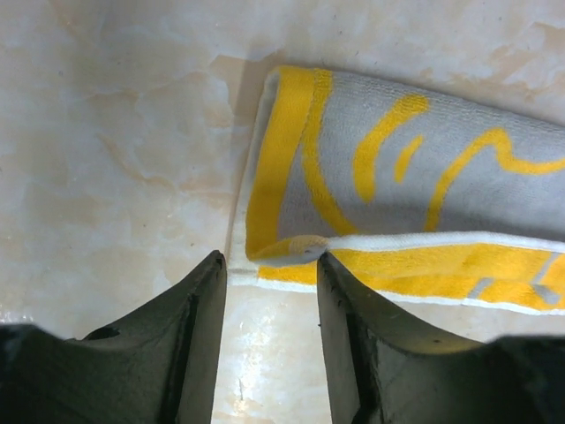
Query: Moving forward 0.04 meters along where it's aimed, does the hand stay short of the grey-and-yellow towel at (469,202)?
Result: yep
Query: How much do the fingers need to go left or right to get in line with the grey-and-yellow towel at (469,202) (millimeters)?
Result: Close to 109 millimeters right.
